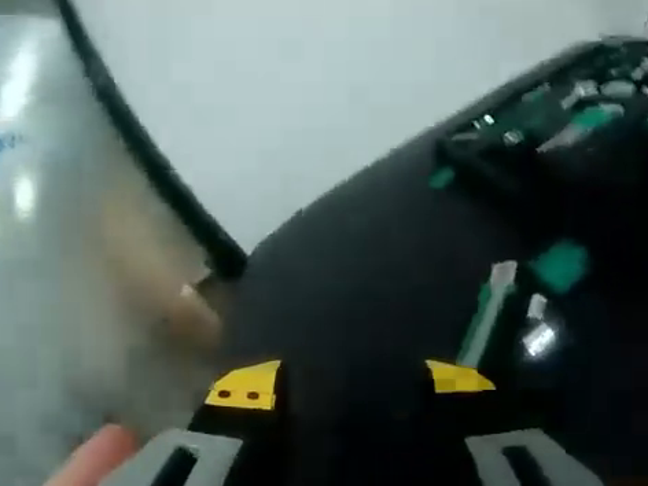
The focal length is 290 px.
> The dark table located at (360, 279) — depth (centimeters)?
31.2cm from the camera.
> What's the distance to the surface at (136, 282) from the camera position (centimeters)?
The surface at (136, 282) sits about 44.8cm away.
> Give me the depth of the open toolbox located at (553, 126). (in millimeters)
The open toolbox located at (553, 126) sits about 223mm away.
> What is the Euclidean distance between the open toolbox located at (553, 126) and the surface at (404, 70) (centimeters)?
Approximately 43.1cm.
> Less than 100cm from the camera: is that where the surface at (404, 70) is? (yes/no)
Yes
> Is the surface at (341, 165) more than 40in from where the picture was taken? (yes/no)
No
